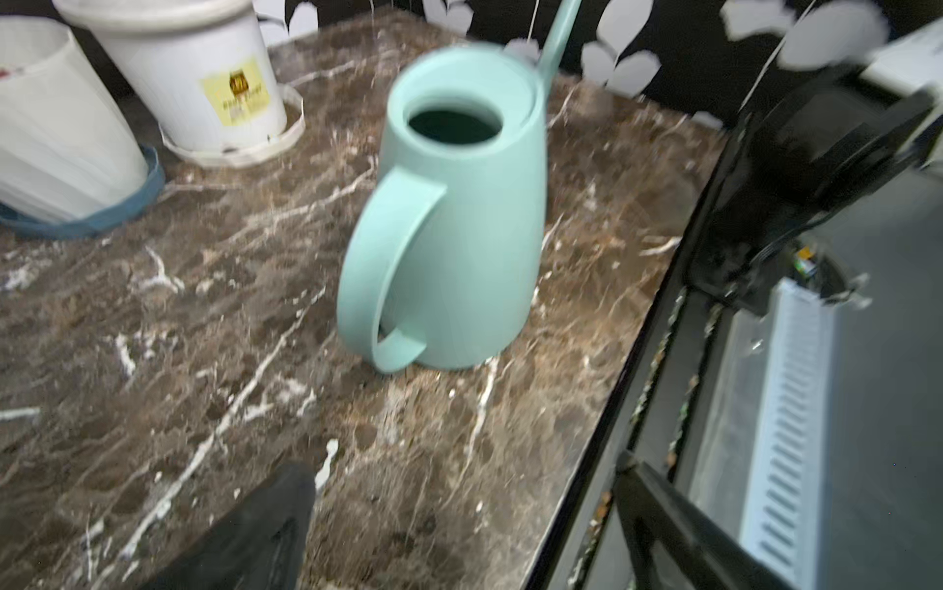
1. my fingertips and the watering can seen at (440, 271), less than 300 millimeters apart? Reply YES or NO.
YES
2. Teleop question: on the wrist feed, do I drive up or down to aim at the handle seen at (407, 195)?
up
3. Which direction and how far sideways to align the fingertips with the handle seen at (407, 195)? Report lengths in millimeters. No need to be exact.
left: 26
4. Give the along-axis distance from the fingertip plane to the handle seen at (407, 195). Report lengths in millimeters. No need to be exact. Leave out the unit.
95
